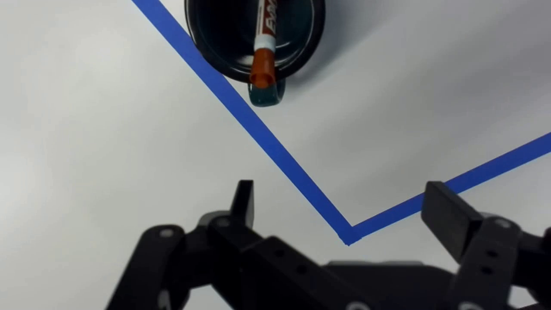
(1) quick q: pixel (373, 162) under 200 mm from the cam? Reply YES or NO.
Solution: NO
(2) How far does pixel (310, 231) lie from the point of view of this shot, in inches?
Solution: 17.2
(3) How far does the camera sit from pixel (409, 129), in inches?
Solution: 13.7
